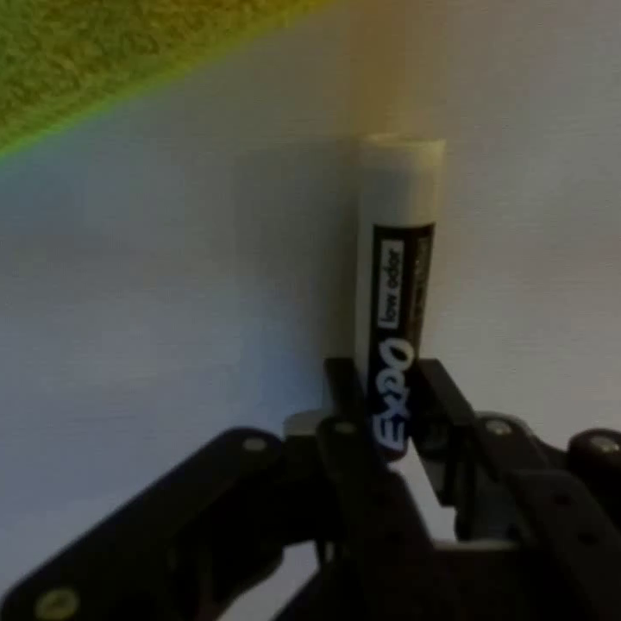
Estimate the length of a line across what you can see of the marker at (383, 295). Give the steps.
Actual size ≈ 1.6 cm
Edge pixels: (356, 292), (424, 300)
Size in the image = √((424 - 356)² + (300 - 292)²) = 68 px
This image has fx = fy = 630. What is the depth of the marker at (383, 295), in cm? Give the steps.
Distance from the camera = focal length · actual size / size in the image = 630 · 1.6 / 68 = 14.8 cm
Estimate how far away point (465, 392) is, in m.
0.184
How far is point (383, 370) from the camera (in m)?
0.154
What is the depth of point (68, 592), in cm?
8.4
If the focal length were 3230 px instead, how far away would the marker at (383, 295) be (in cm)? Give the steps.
Distance from the camera = focal length · actual size / size in the image = 3230 · 1.6 / 68 = 76.0 cm
